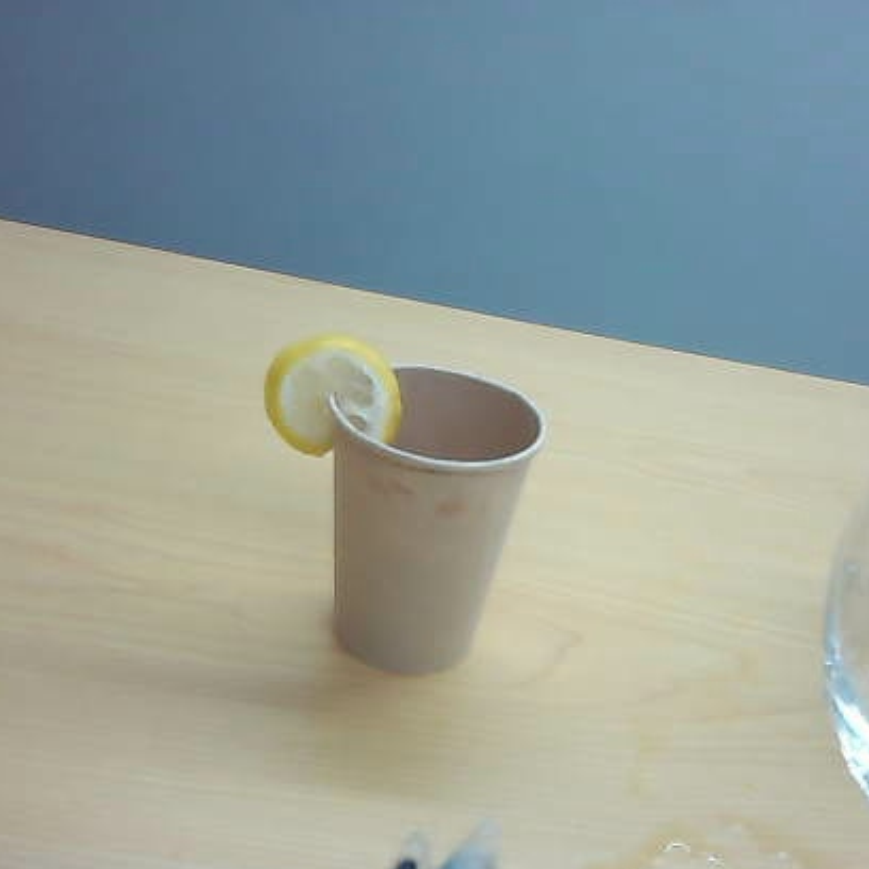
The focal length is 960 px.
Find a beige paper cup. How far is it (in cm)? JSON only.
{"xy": [429, 518], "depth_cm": 30.6}
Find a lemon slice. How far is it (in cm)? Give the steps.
Location: (335, 392)
Opposite edges: (264, 406), (396, 381)
Span in pixels = √((396 - 264)² + (406 - 381)²) = 134 px
Actual span ≈ 4.4 cm
Distance = focal length × actual span / span in pixels = 960 × 4.4 / 134 = 31.5 cm
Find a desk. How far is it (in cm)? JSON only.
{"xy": [77, 637], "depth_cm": 33.2}
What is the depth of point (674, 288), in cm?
70.1
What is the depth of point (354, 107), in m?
0.642
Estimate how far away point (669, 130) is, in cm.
64.7
